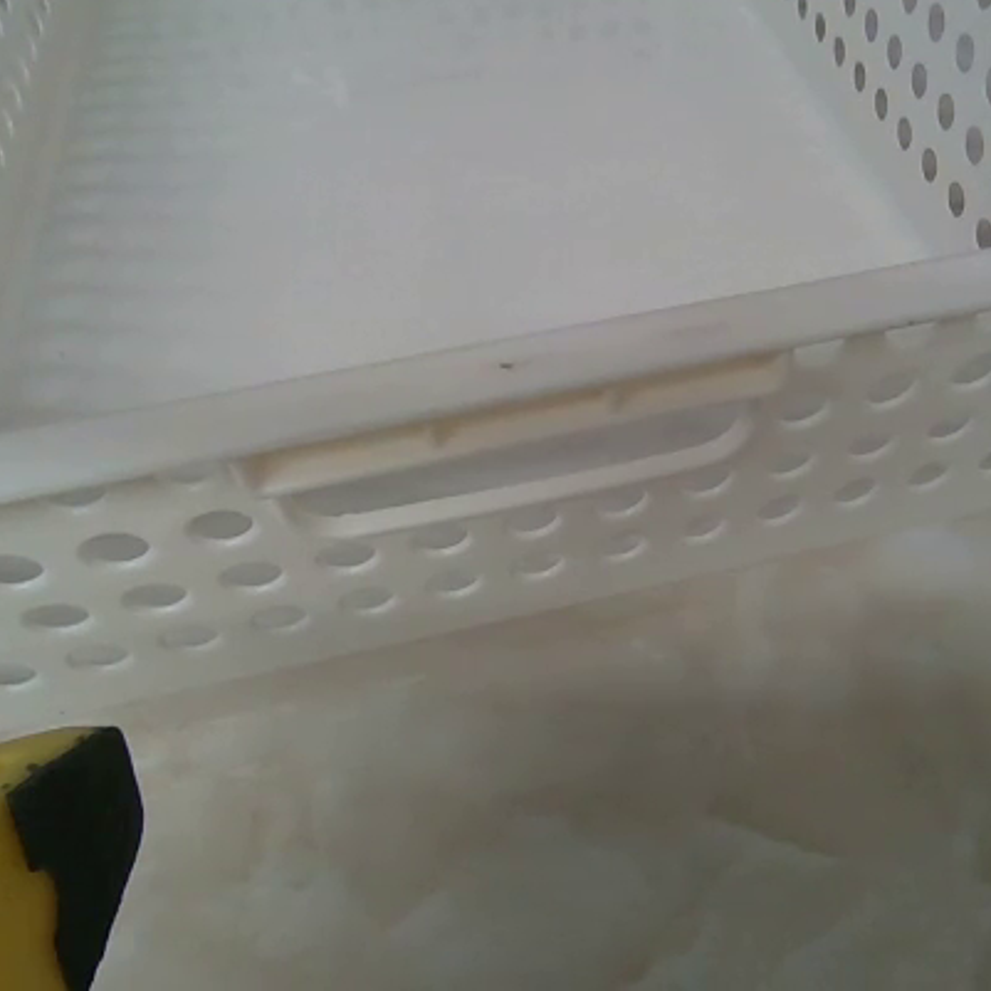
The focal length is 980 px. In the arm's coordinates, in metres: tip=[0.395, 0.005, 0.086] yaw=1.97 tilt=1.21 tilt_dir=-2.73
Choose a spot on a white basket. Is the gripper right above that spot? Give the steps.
White basket: pixel (455, 231)
Where the gripper would land: (631, 976)
Error right in the image ≈ -0.043 m
Error up in the image ≈ 0.176 m
Image right, in the arm's axes = (cos(yaw), sin(yaw)) = (cos(1.97), sin(1.97)) = (-0.389, 0.921)
Image up, in the arm's axes = (-sin(yaw), cos(yaw)) = (-0.921, -0.389)
Move = error right × image right + error up × image up = -0.043 × (-0.389, 0.921) + 0.176 × (-0.921, -0.389) = (-0.145, -0.108) m
New position = tip + move = (0.395, 0.005) + (-0.145, -0.108) = (0.250, -0.103) m
Distance to move = √((-0.145)² + (-0.108)²) = 0.181 m
Lined up (within 0.02 m)? 0.181 ≥ 0.02, so no
